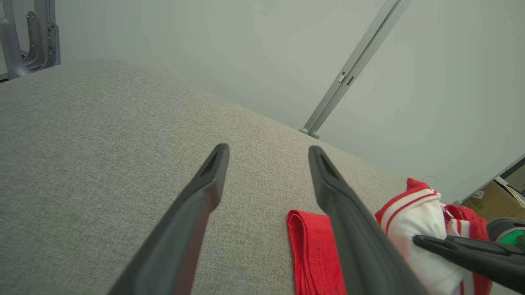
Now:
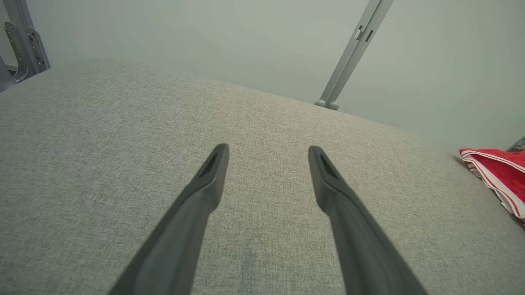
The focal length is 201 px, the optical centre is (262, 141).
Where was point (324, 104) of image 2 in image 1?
[306, 132]
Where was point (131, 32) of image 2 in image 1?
[145, 42]
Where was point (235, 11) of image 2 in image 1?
[240, 42]
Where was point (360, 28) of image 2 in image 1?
[343, 73]
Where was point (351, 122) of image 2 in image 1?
[323, 147]
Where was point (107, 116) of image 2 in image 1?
[125, 108]
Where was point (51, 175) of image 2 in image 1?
[78, 142]
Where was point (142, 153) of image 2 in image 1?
[151, 140]
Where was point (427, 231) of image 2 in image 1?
hidden
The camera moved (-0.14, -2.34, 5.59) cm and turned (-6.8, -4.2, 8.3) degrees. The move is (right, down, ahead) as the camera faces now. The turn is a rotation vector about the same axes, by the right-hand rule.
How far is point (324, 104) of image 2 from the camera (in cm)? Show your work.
Match in image 1: (306, 132)
Lens distortion: small
With the camera's turn undone = (306, 132) rotated by (6.8, 4.2, -8.3) degrees = (319, 100)
Shift in x = 319 - 324 = -5 px, too small to triangulate
Depth by eye ≈ 70.2 cm
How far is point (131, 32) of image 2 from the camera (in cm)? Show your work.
Match in image 1: (145, 42)
Lens distortion: small
With the camera's turn undone = (145, 42) rotated by (6.8, 4.2, -8.3) degrees = (143, 33)
Shift in x = 143 - 131 = 12 px
Pixels from centre = 143 - 262 = -119 px
Depth = (focal length × move right - pixels from centre × move ahead) / shift = (201 × (-0.14) - (-119) × 5.59) / 12 = (-28.14 - (-665.21)) / 12 = 637.07 / 12 = 53.1 cm
